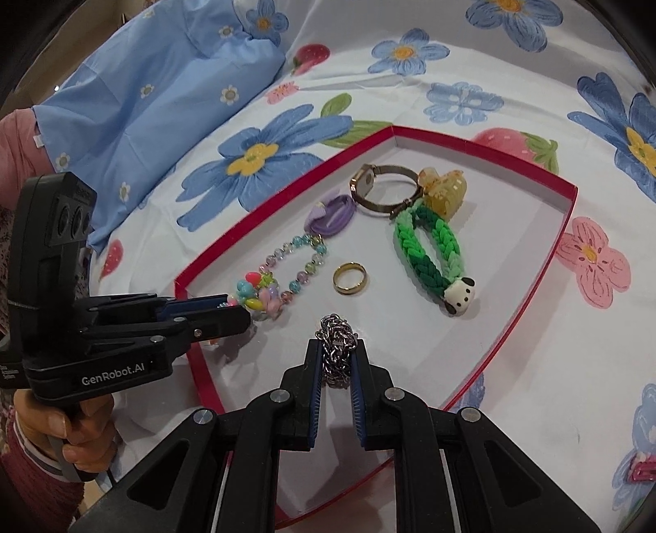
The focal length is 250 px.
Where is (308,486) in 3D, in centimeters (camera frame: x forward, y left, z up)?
(9.9, 1.3, -10.6)

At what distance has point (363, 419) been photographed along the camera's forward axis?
0.070 metres

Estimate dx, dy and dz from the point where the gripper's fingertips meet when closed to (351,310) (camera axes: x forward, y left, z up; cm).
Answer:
(2.6, -1.0, 1.8)

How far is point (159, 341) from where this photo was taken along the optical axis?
9.1 centimetres

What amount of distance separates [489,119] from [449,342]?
278 mm

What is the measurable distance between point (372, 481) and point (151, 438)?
15.9 cm

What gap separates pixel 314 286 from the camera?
176 mm

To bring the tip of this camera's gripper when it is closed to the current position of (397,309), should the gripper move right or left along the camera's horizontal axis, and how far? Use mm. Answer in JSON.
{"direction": "right", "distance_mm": 37}

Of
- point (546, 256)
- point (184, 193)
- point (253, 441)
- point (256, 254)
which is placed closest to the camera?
point (253, 441)

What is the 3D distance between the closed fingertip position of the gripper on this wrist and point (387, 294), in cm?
5.0

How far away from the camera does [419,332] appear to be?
0.436 feet

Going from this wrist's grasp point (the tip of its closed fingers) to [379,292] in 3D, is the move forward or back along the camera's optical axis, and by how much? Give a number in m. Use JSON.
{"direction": "forward", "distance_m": 0.027}

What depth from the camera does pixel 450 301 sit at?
0.414 ft

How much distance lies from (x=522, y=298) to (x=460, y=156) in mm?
153

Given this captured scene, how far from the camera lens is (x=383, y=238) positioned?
181mm

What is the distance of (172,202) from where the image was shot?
13.08 inches

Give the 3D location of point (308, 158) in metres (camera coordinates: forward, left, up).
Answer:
(0.265, 0.028, 0.141)

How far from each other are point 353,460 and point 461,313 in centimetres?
9.9

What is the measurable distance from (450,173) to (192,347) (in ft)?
0.754

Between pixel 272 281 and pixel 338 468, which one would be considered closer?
pixel 338 468

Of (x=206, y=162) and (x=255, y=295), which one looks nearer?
(x=255, y=295)

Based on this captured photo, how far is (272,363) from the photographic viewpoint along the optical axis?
15.1cm

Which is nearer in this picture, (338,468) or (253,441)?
(253,441)

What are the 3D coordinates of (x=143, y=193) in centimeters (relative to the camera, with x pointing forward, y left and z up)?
(40.0, 40.3, 18.6)

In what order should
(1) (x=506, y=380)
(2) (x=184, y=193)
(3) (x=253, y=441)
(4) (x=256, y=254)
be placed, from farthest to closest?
(2) (x=184, y=193)
(4) (x=256, y=254)
(1) (x=506, y=380)
(3) (x=253, y=441)

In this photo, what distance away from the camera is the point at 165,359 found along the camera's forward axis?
91 millimetres

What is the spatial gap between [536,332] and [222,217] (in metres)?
0.294
